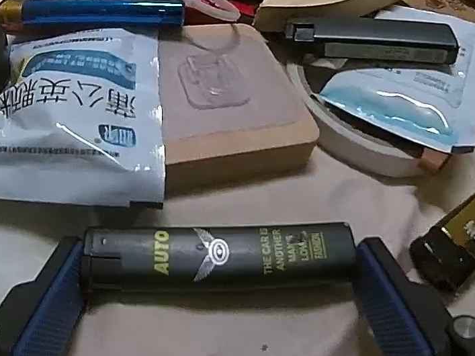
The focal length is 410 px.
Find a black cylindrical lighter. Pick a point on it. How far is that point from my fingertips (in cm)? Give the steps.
Where the fingertips would meet: pixel (217, 244), depth ≈ 13.1 cm
Black cylindrical lighter: pixel (172, 258), depth ≈ 10.5 cm
Ahead = object depth - fingertip depth = 10.5 - 13.1 = -2.6 cm
Right of the fingertips ≈ -1.2 cm
Down from the fingertips ≈ -0.3 cm
Total distance = √(ahead² + right² + down²) = √((-2.6)² + (-1.2)² + (-0.3)²) = 2.9 cm
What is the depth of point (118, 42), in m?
0.155
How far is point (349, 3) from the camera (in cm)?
18.7
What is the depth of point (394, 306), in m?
0.081
